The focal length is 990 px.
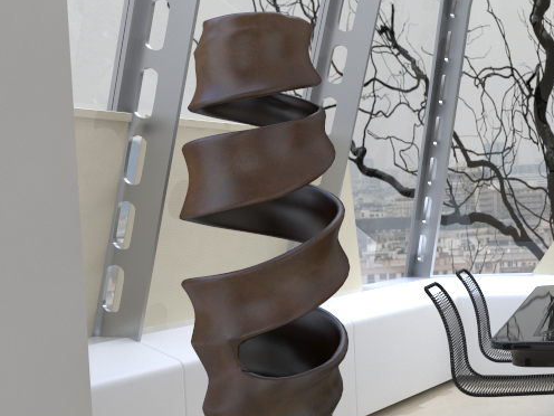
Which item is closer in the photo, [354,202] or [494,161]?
[354,202]

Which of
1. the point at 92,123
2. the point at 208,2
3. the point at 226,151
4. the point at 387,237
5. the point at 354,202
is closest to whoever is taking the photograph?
the point at 226,151

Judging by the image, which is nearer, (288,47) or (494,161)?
(288,47)

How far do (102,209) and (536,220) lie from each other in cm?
384

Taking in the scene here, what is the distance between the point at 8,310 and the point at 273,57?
1008mm

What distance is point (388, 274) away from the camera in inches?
286

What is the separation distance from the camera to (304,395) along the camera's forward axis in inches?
109

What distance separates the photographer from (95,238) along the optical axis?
176 inches

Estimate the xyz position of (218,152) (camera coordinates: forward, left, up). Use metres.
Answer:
(2.78, 0.16, 0.15)

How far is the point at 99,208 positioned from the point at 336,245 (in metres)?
1.81

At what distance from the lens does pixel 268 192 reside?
2.72 metres

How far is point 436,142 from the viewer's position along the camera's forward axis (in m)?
7.25

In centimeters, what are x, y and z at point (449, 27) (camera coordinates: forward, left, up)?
(693, -120, 126)

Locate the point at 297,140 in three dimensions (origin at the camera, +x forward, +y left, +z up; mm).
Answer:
(2792, -59, 187)

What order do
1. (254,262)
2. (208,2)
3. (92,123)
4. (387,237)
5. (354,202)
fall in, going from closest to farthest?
(92,123) → (208,2) → (254,262) → (354,202) → (387,237)

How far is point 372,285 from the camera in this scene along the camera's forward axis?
6.87m

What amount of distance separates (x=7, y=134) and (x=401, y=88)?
463 centimetres

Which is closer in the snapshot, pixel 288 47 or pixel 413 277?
pixel 288 47

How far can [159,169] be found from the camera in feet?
14.5

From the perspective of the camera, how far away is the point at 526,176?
713 centimetres

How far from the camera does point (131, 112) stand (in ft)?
14.7

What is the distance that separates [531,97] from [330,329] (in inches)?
173

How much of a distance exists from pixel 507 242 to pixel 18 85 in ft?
18.0
